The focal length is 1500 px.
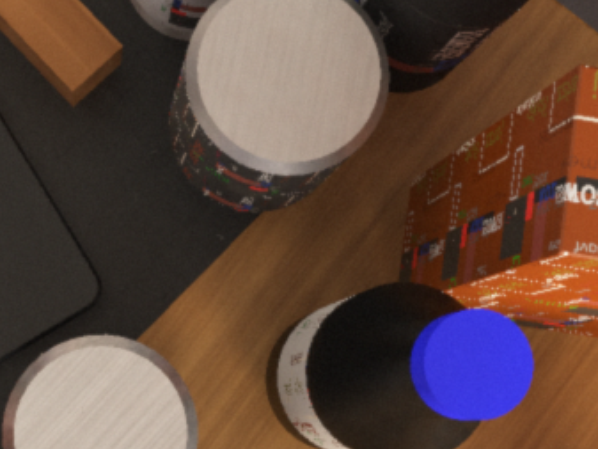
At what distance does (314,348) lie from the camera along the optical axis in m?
0.506

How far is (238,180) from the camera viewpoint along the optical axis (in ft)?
1.853

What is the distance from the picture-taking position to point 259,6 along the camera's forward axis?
1.762ft

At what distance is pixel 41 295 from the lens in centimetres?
61.4

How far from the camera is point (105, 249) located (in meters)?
0.628

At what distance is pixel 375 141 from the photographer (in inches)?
25.63

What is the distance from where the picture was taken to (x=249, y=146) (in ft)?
1.740
